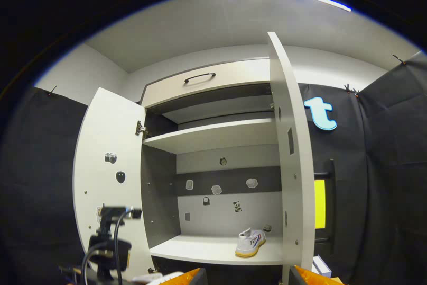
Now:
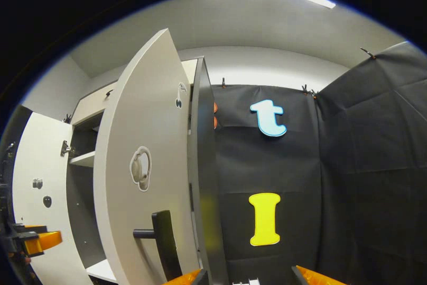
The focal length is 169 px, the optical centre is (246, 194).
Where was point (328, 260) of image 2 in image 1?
[372, 243]
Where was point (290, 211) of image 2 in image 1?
[341, 197]
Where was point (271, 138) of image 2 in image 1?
[324, 131]
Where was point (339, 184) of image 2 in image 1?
[383, 174]
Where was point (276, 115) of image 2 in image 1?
[326, 111]
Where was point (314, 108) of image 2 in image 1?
[357, 106]
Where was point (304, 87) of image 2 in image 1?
[347, 86]
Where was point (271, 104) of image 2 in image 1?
[321, 101]
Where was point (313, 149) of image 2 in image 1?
[359, 142]
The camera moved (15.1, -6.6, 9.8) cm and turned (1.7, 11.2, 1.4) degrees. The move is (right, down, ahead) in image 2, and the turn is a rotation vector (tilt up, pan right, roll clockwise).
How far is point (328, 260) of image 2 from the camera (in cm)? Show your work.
In image 1: (372, 243)
Lens distortion: too large to triangulate
Estimated depth ≈ 87.1 cm
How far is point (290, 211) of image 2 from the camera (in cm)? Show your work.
In image 1: (341, 197)
Lens distortion: too large to triangulate
Estimated depth ≈ 93.7 cm
